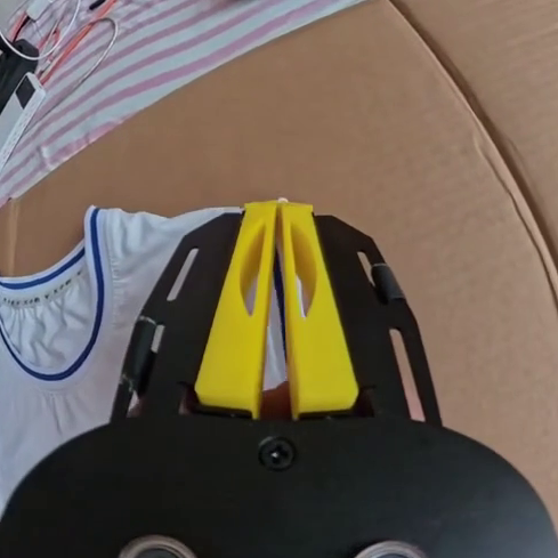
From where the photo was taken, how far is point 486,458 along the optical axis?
0.05 metres

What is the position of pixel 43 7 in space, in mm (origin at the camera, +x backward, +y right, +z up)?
(-425, -548, 576)

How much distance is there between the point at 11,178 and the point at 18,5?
1.983 ft

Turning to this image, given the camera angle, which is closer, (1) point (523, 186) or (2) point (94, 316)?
(1) point (523, 186)

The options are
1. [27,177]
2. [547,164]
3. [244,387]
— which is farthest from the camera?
[27,177]

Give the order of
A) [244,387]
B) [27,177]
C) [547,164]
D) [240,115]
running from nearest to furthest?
[244,387] → [547,164] → [240,115] → [27,177]

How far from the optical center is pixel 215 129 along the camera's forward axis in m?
0.27

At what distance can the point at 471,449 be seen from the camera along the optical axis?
0.05 metres

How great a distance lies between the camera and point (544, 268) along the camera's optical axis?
0.18 m

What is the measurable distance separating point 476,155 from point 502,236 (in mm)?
61

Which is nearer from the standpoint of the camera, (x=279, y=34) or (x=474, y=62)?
(x=474, y=62)

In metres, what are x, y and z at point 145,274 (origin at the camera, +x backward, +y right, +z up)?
(-0.258, -0.112, 0.001)

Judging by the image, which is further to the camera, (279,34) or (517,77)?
(279,34)

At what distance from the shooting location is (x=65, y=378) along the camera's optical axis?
29.0 centimetres

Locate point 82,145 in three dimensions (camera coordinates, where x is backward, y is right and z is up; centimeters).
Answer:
(-35.0, -26.2, 16.4)

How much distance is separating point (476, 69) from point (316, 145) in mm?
152

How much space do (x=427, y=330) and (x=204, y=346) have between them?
0.17m

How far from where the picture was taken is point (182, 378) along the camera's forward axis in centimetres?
6.8

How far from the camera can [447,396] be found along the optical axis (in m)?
0.19

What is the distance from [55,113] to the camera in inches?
15.23

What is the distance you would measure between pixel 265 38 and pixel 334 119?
5.83 inches

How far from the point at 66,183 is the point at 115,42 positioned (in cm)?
23.4

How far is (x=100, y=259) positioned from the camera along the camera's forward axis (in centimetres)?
26.0
